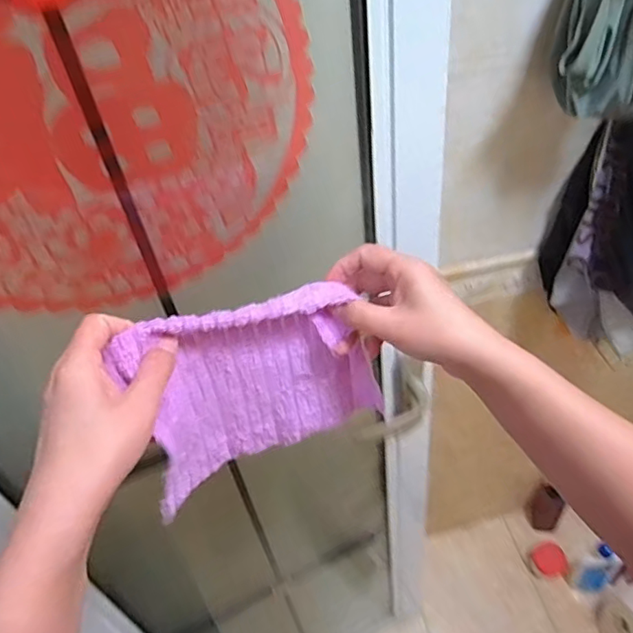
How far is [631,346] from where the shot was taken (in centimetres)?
79.5

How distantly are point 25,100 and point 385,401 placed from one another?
0.513 metres

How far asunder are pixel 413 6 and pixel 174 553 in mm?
1394

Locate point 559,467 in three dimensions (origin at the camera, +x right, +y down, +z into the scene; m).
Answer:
(0.170, 0.105, 0.366)

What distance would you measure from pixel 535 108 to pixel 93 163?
0.547m

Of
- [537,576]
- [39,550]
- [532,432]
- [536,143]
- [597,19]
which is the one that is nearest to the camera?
[39,550]

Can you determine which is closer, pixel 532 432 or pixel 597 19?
pixel 532 432

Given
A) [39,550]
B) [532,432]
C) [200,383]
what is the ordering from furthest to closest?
[200,383] > [532,432] > [39,550]

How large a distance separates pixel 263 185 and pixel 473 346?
21.5cm

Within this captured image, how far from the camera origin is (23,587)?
287 mm

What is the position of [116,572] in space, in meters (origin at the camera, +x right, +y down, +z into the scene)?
(-0.468, 0.603, 1.381)

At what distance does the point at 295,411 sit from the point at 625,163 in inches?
20.43

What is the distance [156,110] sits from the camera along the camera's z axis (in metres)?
0.372

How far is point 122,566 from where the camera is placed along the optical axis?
4.542 feet

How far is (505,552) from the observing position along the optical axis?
135.7 centimetres

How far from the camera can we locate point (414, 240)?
1.757 ft

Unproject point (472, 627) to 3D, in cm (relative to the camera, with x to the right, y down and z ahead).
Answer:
(37.2, 72.7, 128.7)

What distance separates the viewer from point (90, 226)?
406mm

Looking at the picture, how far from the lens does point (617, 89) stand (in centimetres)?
53.0

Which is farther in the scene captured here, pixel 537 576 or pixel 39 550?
pixel 537 576

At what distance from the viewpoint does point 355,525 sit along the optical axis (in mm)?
1366

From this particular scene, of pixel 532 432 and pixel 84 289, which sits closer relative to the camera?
pixel 532 432

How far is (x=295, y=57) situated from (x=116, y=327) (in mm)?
227
